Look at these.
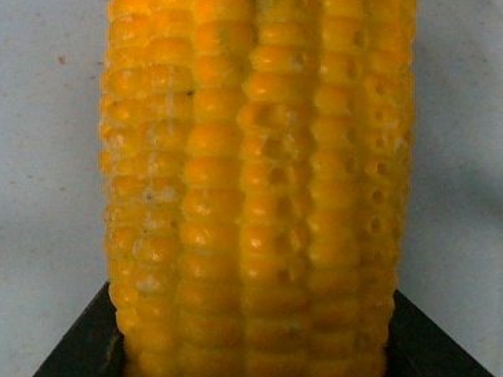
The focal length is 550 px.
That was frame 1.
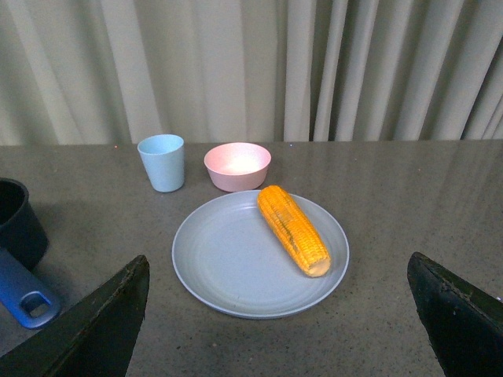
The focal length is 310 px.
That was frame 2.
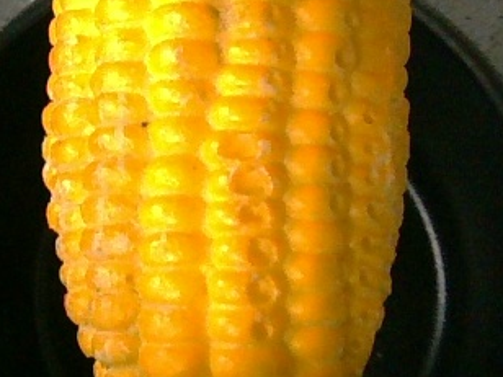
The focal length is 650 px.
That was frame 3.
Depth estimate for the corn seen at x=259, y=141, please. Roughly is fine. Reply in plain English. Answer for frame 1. I'd estimate 68 mm.
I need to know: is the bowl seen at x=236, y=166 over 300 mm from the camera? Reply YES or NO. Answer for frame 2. YES
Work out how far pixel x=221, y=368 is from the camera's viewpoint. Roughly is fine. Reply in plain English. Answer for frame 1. It's roughly 70 mm from the lens.
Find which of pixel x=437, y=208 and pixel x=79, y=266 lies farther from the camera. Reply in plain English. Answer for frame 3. Pixel x=437, y=208.
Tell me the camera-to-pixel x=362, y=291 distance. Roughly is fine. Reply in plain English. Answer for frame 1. Somewhere near 73 mm.
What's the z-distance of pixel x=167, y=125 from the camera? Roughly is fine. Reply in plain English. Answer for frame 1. The camera is 69 mm from pixel x=167, y=125.
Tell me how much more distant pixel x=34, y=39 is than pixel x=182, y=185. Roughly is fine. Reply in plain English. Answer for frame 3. Pixel x=34, y=39 sits 115 mm further back.
